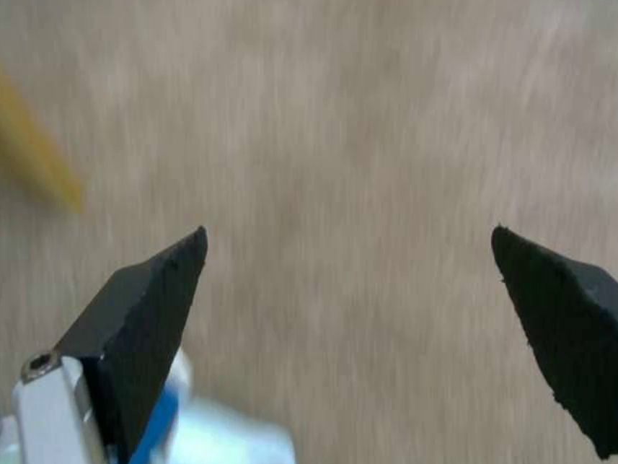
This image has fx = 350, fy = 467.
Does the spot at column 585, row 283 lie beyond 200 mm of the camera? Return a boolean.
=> False
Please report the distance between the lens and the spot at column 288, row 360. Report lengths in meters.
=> 0.377 m
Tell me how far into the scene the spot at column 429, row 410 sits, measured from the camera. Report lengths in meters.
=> 0.345 m
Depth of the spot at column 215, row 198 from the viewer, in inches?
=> 19.0 in
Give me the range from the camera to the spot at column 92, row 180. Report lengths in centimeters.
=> 50.8 cm
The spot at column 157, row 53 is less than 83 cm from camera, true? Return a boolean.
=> True
